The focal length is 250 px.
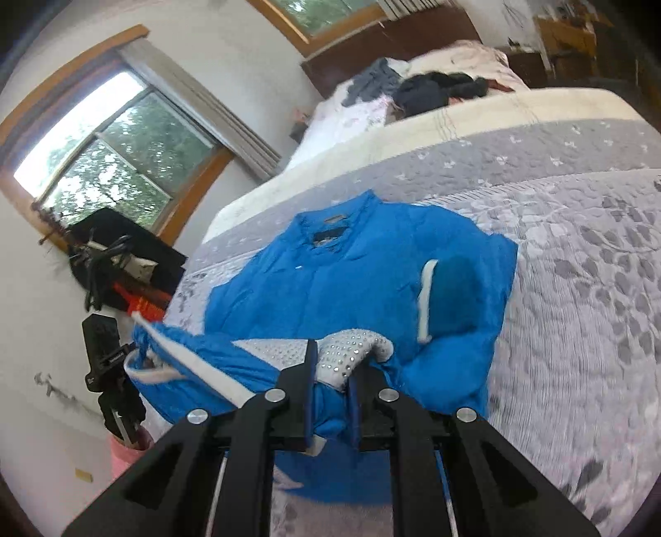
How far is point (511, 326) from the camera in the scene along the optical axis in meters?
0.192

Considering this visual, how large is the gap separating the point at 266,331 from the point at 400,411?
299 millimetres

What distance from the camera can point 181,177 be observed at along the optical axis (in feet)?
5.462

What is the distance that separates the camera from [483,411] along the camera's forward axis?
0.160m

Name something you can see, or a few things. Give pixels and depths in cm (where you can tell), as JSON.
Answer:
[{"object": "window", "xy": [112, 153]}, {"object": "bright blue padded jacket", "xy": [351, 281], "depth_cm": 29.5}, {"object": "grey floral quilt", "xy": [578, 289]}]

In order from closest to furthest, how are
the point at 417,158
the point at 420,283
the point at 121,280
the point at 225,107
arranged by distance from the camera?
the point at 420,283
the point at 417,158
the point at 121,280
the point at 225,107

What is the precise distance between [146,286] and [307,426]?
4.904 feet

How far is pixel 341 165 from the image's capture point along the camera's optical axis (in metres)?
0.551

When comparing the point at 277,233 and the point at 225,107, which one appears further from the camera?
the point at 225,107

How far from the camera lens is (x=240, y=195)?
1986 mm

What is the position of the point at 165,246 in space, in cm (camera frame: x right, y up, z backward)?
(-95.2, 20.7, -122.3)

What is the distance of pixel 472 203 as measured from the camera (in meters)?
0.282

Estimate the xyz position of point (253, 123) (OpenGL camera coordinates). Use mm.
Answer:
(-748, 1528, -2021)

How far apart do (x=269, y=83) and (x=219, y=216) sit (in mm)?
2269

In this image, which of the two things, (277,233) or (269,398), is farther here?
(277,233)

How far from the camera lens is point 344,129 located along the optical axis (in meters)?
1.547

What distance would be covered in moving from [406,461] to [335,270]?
283 mm

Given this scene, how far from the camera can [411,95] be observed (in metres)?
0.534
